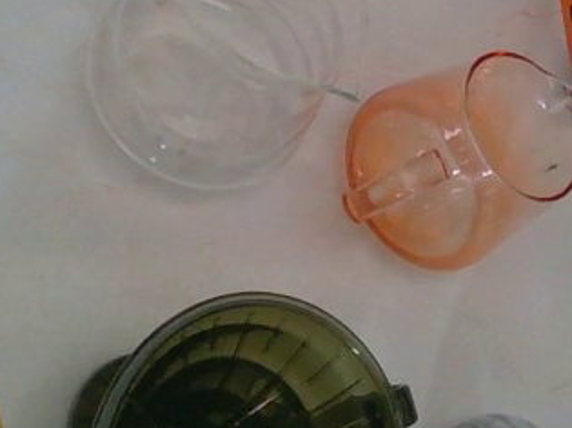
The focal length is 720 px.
Q1. Let me know the depth of point (333, 301).
1: 0.345 m
2: 0.576 m
A1. 1: 0.345 m

Q2. Depth reading at point (389, 57)?
1: 0.752 m
2: 0.409 m
A2. 2: 0.409 m

Q3. Point (269, 379) is less than 0.11 m from camera, true?
1: No
2: Yes
A3. 1: No

Q4. How far into the scene is point (169, 20), counting from the camera?
1: 0.176 m
2: 0.661 m
3: 0.341 m
4: 0.091 m
A4. 3: 0.341 m

Q5. Find the distance between point (267, 251) and the camera.
1: 0.660 m
2: 0.337 m
3: 0.172 m
4: 1.292 m
A5. 2: 0.337 m

Q6. what's the real distance point (364, 38) to point (267, 251)
1: 0.146 m
2: 0.637 m
3: 0.305 m
A6. 1: 0.146 m

Q7. Estimate, in the real 3D scene, the distance from point (169, 20) to point (269, 379).
1: 0.177 m
2: 0.261 m
A7. 1: 0.177 m

